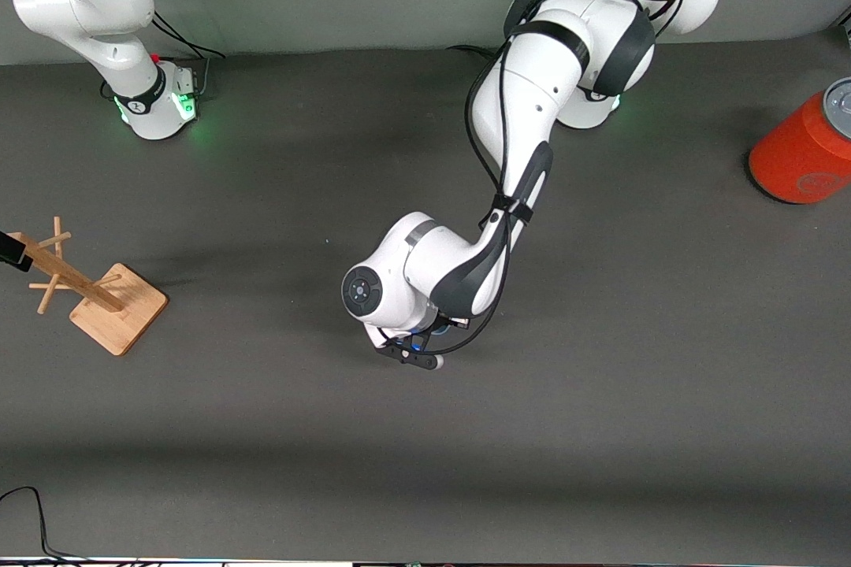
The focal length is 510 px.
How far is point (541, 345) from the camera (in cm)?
104.8
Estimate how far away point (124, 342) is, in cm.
107.5
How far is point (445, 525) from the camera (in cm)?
94.2
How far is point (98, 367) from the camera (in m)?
1.070
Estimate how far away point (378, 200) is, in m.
1.180
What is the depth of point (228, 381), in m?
1.049
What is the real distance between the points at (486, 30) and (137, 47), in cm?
83.3
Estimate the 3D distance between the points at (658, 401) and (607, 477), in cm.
18.4
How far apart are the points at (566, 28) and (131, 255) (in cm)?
96.4
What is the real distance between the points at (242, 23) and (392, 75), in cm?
39.3
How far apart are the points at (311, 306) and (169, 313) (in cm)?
30.8
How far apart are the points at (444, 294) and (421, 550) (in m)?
0.536
